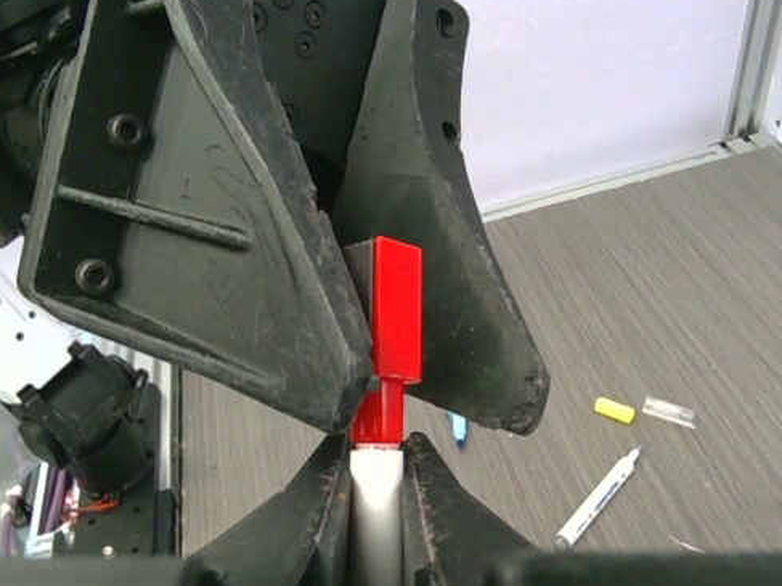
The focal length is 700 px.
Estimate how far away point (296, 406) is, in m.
0.104
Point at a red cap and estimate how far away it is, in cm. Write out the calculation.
Position in the image: (394, 313)
Endpoints: (382, 443), (404, 244)
Span in pixels = √((404 - 382)² + (443 - 244)²) = 200 px
True span ≈ 3.4 cm
Distance = focal length · true span / span in pixels = 700 · 3.4 / 200 = 11.9 cm
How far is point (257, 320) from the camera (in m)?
0.111
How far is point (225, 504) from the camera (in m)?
0.591
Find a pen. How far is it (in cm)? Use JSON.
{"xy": [374, 519], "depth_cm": 11.0}
